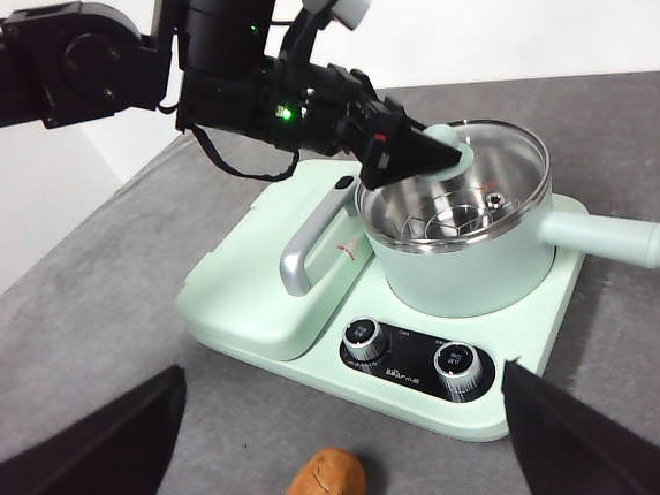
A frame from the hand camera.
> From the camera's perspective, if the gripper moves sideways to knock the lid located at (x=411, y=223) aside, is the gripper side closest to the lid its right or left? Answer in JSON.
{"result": "right"}
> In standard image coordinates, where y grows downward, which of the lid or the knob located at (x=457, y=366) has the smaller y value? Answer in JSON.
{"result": "the lid"}
